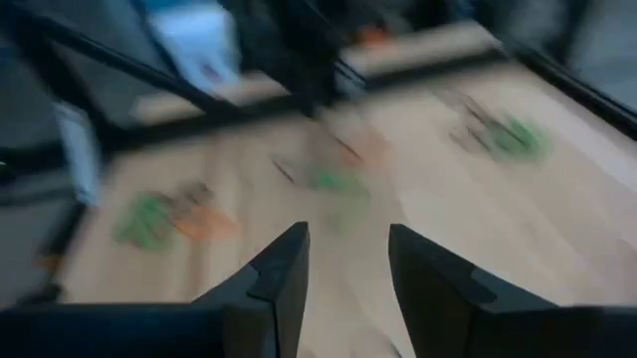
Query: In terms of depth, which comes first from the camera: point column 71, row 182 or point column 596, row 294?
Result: point column 596, row 294
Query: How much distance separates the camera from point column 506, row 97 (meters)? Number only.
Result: 0.498
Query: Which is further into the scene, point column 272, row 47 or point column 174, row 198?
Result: point column 174, row 198
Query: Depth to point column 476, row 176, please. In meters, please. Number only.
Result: 0.394
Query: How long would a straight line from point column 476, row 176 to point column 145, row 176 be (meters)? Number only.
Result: 0.474
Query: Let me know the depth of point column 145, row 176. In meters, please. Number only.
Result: 0.500
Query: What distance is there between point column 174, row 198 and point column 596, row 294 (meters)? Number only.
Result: 0.482
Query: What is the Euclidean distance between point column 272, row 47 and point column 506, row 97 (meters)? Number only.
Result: 0.391
